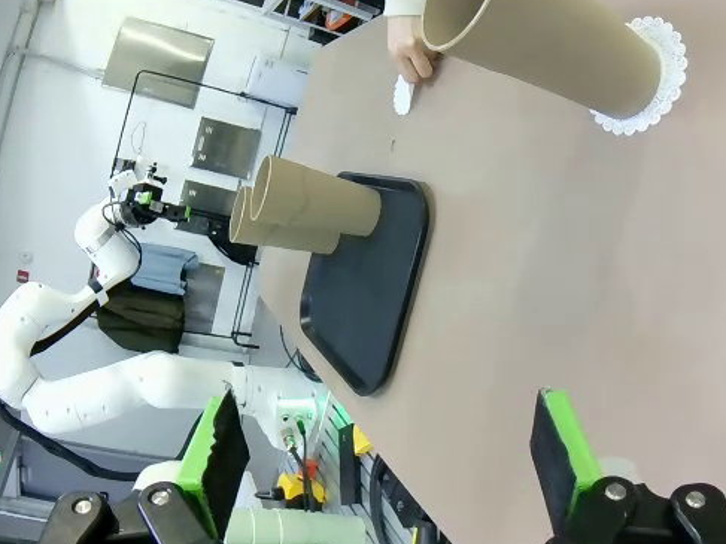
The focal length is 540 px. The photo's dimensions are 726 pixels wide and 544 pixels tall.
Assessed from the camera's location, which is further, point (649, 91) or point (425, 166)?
point (425, 166)

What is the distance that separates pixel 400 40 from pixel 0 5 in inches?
152.05

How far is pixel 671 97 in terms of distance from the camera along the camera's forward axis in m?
0.32

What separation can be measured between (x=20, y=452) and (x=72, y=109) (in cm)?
308.1

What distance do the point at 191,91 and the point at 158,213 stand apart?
11.380ft

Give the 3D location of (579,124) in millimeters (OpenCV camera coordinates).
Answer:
(173, -118, 401)

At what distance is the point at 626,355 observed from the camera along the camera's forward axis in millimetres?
326

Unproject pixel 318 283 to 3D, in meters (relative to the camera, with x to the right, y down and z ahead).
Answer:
(-0.072, 0.019, 0.866)

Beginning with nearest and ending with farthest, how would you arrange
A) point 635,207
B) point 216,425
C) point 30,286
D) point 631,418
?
point 216,425, point 631,418, point 635,207, point 30,286

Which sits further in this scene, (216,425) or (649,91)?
(649,91)

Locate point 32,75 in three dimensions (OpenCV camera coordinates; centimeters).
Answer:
(-271.8, -158.8, 365.3)

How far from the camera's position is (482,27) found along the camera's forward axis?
10.60 inches

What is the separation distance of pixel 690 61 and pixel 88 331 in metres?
4.54

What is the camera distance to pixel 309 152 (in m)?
1.05

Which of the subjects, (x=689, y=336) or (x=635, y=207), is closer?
(x=689, y=336)

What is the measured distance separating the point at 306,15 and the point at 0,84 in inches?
97.95

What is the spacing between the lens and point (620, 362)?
1.079ft

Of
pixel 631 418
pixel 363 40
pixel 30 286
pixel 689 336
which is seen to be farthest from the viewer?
pixel 30 286

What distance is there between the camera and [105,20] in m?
3.77

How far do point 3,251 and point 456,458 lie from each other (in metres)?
4.55

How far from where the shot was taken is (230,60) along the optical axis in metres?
4.18

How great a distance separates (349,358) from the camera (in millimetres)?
707

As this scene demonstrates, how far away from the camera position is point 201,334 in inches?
177.69
